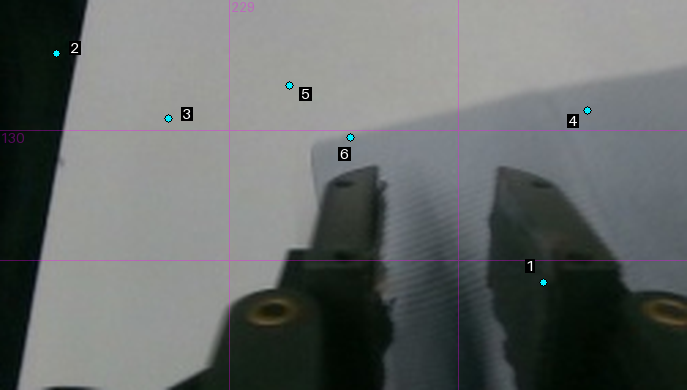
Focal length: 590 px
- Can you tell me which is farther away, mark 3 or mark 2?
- mark 2
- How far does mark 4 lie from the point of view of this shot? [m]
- 0.160 m
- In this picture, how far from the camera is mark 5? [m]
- 0.190 m
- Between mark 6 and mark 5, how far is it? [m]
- 0.030 m
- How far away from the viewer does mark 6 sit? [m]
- 0.174 m
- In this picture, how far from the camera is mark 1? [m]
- 0.076 m
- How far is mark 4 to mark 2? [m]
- 0.197 m
